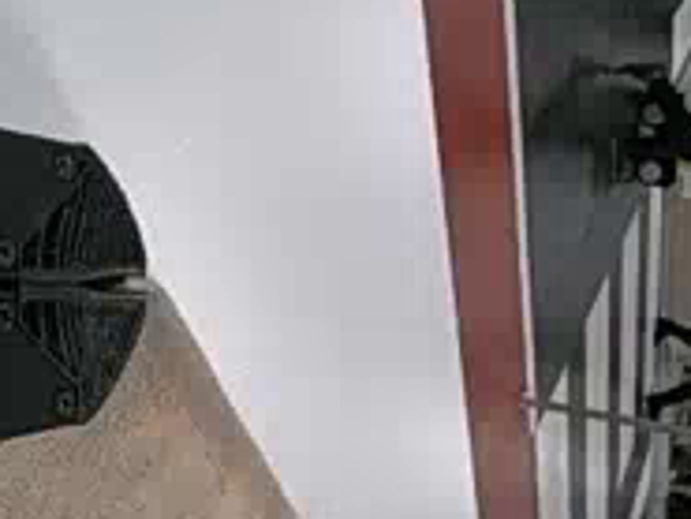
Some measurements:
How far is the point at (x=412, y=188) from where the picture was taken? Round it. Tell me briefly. It's about 16 in away.
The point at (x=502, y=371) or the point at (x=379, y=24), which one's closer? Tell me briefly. The point at (x=379, y=24), by the look of it.
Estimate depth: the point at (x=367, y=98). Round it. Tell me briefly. It's 14 in away.
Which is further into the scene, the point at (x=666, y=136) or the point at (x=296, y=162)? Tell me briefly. I think the point at (x=666, y=136).
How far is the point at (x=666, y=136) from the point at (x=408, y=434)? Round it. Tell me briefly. They're about 200 in apart.
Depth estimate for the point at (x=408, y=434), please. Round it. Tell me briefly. 17 in.
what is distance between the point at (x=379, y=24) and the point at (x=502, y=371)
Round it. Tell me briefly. Just about 121 in.
